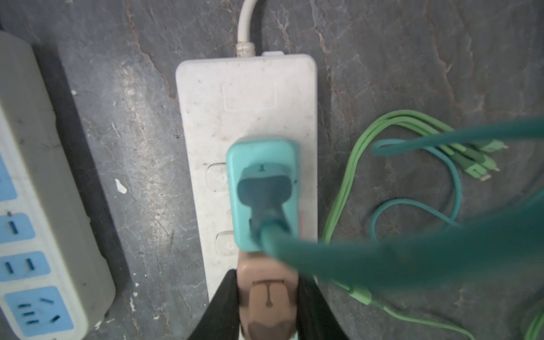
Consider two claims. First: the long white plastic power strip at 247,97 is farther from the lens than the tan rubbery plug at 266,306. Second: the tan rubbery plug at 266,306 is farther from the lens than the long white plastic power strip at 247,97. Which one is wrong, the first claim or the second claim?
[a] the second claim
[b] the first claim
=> [a] the second claim
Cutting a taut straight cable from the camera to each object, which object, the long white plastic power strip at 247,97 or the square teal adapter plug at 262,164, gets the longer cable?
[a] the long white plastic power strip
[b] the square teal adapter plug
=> [a] the long white plastic power strip
